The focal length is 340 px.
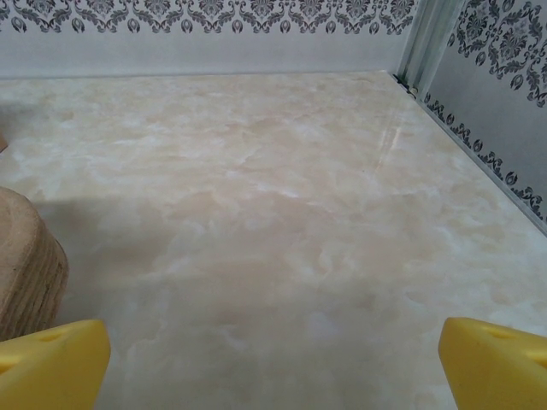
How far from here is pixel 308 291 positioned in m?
0.201

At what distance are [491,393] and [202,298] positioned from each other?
149 millimetres

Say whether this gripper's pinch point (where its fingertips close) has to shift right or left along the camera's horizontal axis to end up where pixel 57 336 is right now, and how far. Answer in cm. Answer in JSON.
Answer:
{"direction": "left", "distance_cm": 5.2}

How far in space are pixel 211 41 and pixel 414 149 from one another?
27.5 cm

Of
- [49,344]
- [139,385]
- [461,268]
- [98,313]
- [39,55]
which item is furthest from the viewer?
[39,55]

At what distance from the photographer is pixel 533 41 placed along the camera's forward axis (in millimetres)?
317

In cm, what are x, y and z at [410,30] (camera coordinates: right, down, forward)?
(18.3, -23.8, 44.4)

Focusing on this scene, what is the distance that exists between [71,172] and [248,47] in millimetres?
271

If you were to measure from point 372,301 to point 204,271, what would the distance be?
102 mm

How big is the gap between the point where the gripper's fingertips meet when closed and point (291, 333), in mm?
95

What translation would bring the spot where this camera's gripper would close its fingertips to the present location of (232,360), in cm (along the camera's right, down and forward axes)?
(-2.2, 4.2, 7.6)

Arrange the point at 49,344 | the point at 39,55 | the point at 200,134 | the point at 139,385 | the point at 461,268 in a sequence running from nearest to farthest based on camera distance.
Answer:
the point at 49,344
the point at 139,385
the point at 461,268
the point at 200,134
the point at 39,55

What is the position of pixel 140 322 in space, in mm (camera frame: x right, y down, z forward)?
(-72, 61, 180)

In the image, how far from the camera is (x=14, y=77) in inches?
15.41

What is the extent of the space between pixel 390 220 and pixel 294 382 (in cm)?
13.6

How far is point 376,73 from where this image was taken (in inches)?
17.09

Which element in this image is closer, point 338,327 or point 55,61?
point 338,327

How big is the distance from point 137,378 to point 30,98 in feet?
1.040

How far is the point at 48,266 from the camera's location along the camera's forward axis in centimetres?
13.6

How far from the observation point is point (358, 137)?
0.324m

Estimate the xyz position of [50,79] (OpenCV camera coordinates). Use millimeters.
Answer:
(-246, -142, 367)

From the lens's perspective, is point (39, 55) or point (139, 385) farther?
point (39, 55)

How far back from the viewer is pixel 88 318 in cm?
18.0

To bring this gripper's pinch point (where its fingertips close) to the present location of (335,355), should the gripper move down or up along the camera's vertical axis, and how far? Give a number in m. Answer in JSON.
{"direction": "down", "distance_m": 0.042}

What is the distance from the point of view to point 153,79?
0.381 metres

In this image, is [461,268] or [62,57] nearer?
[461,268]

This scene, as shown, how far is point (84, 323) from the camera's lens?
86mm
